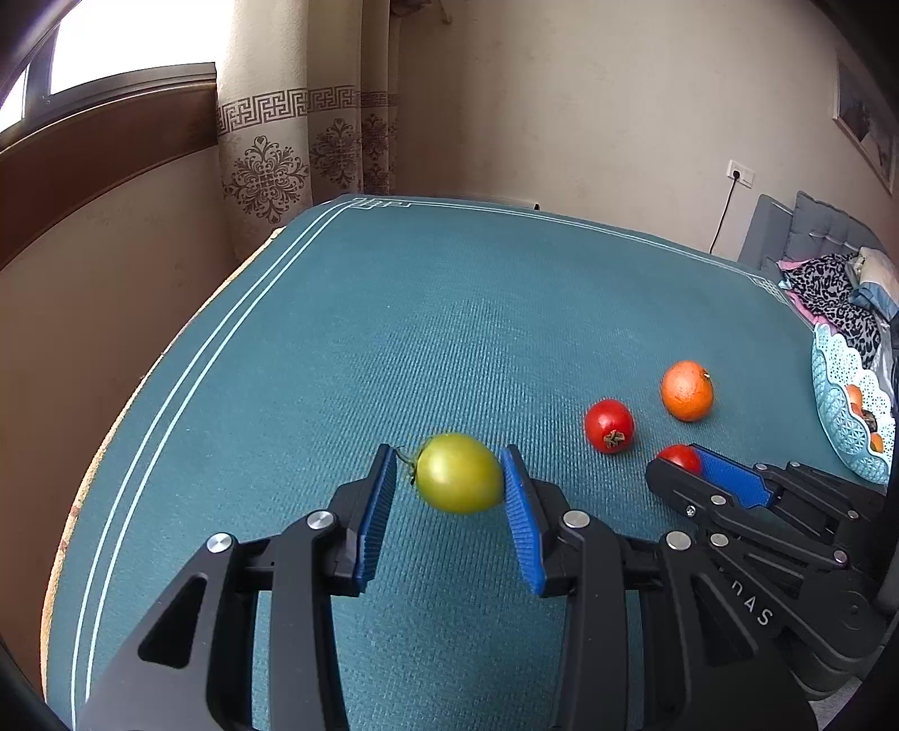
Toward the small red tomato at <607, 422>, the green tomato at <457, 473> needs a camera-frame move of 8 cm to the right, 1 cm up and 6 cm forward.
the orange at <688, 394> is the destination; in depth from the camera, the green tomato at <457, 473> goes farther
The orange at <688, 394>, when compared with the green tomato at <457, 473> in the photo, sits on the right.
